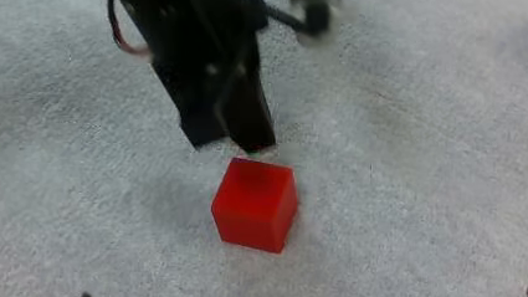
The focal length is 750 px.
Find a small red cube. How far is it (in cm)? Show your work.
Pixel: (255, 203)
Edge pixels: (245, 245), (264, 163)
Span in pixels = √((264 − 245)² + (245 − 163)²) = 84 px
Actual span ≈ 5.3 cm
Distance from the camera = focal length × actual span / span in pixels = 750 × 5.3 / 84 = 47.3 cm
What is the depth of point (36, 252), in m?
0.492
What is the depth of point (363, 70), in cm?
56.1
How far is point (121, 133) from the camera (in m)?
0.549
